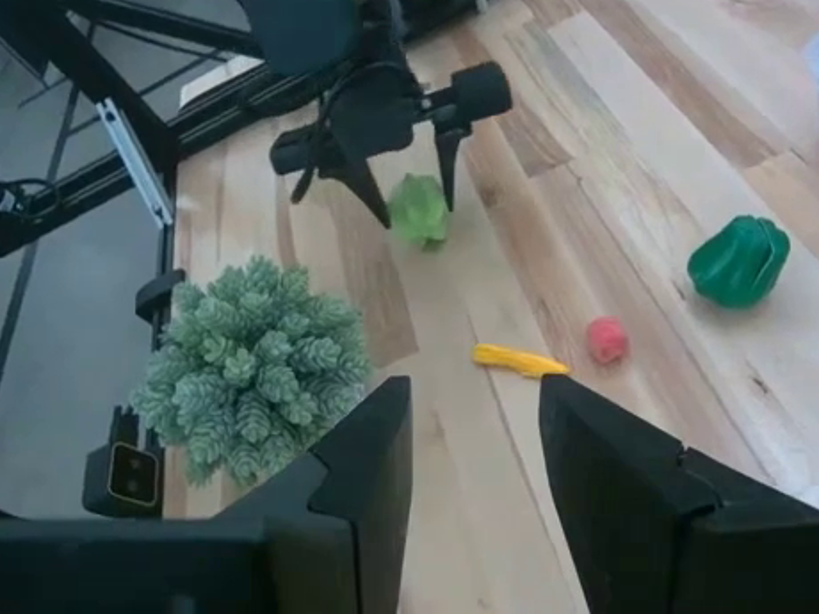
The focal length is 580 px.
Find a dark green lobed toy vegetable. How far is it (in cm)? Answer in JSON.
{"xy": [737, 258], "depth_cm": 33.4}
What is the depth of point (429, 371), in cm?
42.3
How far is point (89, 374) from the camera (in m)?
1.979
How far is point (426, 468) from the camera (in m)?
0.385
